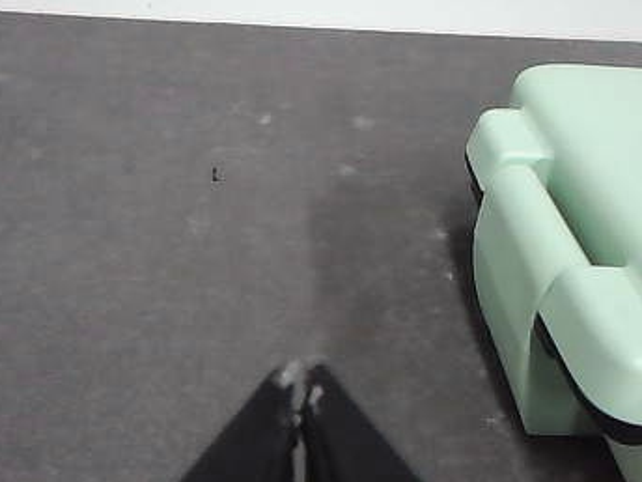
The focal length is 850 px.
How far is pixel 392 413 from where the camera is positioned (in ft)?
1.045

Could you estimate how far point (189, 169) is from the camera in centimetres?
47.4

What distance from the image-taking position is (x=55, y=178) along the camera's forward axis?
451mm

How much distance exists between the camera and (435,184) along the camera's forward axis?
0.479 m

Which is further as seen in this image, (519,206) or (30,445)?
(519,206)

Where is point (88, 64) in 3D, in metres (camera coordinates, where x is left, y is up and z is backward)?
(0.167, 0.127, -0.601)

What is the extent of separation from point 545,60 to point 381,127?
0.691ft

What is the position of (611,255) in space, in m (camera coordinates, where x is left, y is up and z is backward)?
(-0.094, -0.004, -0.280)

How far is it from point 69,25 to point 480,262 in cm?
45.7

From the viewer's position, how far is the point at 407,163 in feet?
1.633

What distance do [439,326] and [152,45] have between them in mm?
383

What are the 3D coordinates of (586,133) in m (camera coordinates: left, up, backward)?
(-0.105, 0.042, -0.335)

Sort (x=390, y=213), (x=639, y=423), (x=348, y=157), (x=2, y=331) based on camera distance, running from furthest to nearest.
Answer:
(x=348, y=157) > (x=390, y=213) > (x=2, y=331) > (x=639, y=423)

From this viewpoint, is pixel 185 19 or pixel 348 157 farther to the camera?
pixel 185 19

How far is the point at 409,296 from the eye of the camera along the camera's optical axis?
15.09 inches

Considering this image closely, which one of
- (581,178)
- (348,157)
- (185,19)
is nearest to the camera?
(581,178)

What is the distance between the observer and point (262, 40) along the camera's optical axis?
2.204 feet

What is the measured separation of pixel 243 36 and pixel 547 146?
0.393 meters

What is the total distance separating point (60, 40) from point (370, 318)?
39.9 centimetres

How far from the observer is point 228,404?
1.036 feet

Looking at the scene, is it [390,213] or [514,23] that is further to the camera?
[514,23]

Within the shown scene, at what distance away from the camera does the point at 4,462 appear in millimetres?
285

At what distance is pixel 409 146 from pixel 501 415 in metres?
0.232
